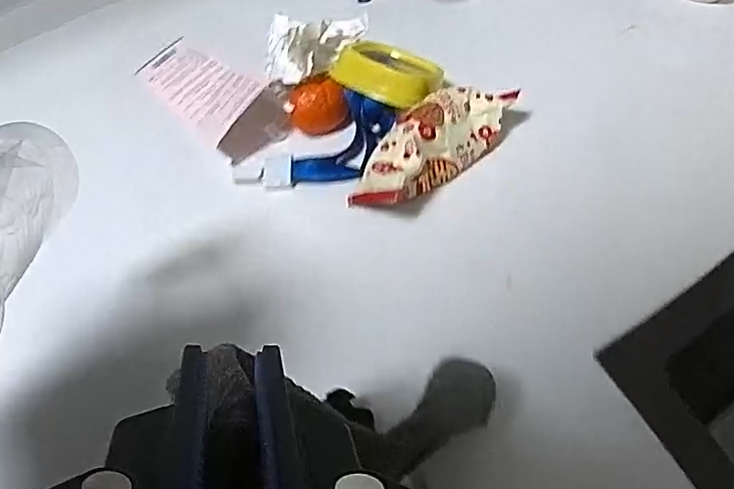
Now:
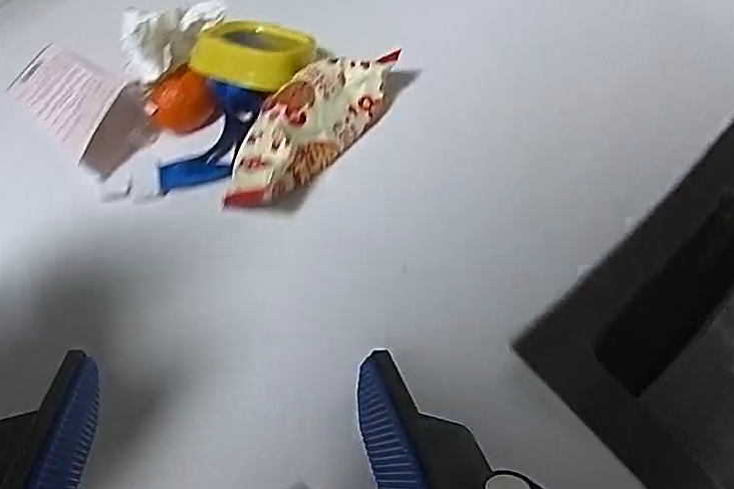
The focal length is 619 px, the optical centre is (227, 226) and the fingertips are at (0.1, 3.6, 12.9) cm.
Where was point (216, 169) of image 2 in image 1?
[344, 170]
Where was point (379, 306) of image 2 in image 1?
[484, 311]
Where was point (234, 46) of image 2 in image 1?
[373, 63]
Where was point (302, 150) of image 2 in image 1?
[427, 163]
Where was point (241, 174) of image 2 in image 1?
[373, 176]
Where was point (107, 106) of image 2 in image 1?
[250, 99]
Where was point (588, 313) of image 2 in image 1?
[663, 340]
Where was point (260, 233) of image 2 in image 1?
[382, 233]
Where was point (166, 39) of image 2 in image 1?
[309, 47]
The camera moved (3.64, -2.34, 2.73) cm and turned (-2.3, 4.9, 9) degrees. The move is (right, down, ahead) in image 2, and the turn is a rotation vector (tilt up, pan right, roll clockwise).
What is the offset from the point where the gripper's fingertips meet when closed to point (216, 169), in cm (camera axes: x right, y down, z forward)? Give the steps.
Match in image 1: (344, 170)
Lens distortion: small
Without the rotation = (344, 170) rotated by (2.3, -4.9, -9) degrees = (279, 132)
Parallax in x = 279 - 216 = 63 px
Pixels from centre = 279 - 227 = 52 px
Depth = (focal length · move right - pixels from centre · move ahead) / parallax = (619 · 3.64 - 52 · 2.73) / 63 = (2253.16 - 141.96) / 63 = 2111.2 / 63 = 33.5 cm
Right of the camera = (x - centre x) · depth / focal length = (216 - 227) · 33.5 / 619 = -0.6 cm
Down from the camera = (y - centre y) · depth / focal length = (169 - 226) · 33.5 / 619 = -3.1 cm
From the fingertips = (right, down, depth) - fingertips = (-0.6, -3.1, 33.5) - (0.1, 3.6, 12.9) = (-0.7, -6.7, 20.6) cm
Is that point where the fingertips would close? no
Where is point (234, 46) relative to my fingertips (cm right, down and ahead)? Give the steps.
Match in image 1: (373, 63)
Lens distortion: too large to triangulate
Depth ≈ 32.9 cm
Right of the camera ≈ 0.4 cm
Down from the camera ≈ -9.8 cm
From the fingertips = (right, down, depth) - fingertips = (0.4, -9.8, 32.9) - (0.1, 3.6, 12.9) = (0.3, -13.4, 20.0) cm
Is that point where the fingertips would close? no
